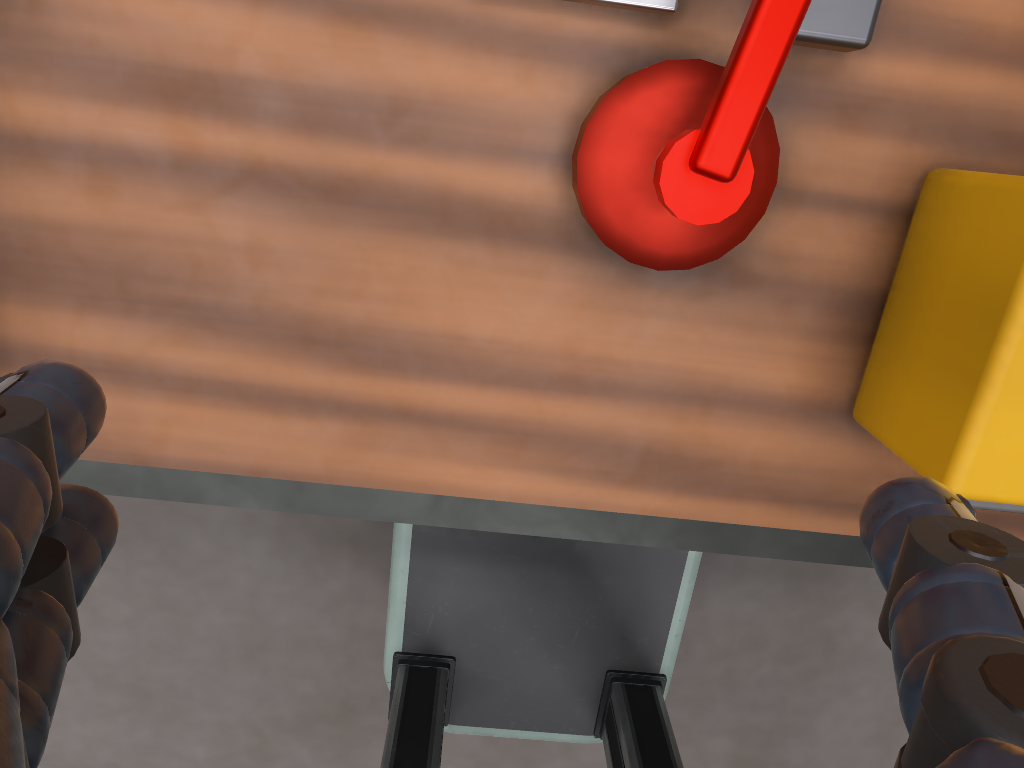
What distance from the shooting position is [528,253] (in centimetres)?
34.7

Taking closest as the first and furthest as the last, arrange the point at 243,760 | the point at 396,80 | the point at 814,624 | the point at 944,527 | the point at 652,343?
the point at 944,527 → the point at 396,80 → the point at 652,343 → the point at 814,624 → the point at 243,760

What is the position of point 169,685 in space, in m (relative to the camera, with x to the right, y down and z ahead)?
(-0.718, 0.632, 1.492)

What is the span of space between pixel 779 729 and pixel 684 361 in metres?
1.510

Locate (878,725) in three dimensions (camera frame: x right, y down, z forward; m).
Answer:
(0.807, 0.752, 1.567)

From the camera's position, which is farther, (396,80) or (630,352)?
(630,352)

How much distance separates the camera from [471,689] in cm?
118.3

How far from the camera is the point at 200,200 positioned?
1.100 feet

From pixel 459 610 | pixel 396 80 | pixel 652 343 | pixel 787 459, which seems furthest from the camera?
pixel 459 610

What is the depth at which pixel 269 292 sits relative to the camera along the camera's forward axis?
0.351 m

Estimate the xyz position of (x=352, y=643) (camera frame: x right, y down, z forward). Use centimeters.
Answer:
(-32.8, 53.4, 146.4)

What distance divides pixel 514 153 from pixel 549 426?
0.139 meters

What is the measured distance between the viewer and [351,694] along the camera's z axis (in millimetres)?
1509

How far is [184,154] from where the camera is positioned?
32.8 cm

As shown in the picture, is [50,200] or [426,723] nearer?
[50,200]

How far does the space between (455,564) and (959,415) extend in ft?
2.922

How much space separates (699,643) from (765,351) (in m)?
1.272

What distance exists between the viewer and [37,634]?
93 millimetres

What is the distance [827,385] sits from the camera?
14.71 inches

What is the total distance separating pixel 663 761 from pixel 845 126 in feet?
3.159

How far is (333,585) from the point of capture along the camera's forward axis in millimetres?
1415

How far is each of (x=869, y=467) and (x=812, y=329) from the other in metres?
0.090
